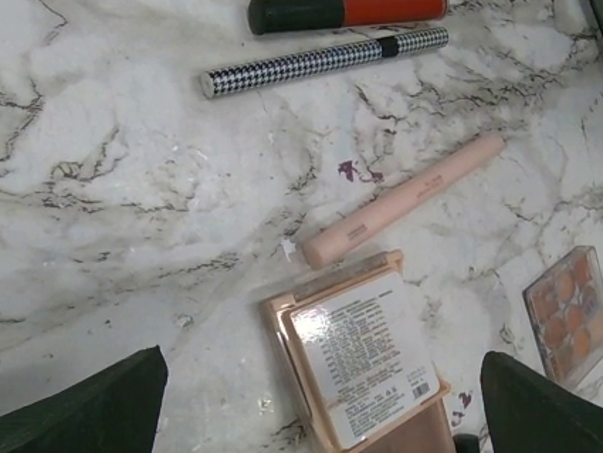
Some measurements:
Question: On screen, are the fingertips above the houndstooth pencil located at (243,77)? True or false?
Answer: False.

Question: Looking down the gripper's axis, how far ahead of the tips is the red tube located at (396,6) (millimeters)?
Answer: Looks like 172 millimeters.

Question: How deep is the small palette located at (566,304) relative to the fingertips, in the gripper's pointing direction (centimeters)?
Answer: Looks like 13.0 centimeters.

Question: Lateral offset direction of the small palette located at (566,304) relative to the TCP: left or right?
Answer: Right, as far as I can tell.

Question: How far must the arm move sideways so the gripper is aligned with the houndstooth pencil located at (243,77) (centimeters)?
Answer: Looks like 3.1 centimeters to the left.

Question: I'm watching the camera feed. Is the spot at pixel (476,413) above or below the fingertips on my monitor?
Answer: The spot at pixel (476,413) appears below the fingertips in the picture.

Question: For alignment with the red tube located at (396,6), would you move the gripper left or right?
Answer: That's right.

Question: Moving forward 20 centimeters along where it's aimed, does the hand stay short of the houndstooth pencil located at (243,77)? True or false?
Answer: False.

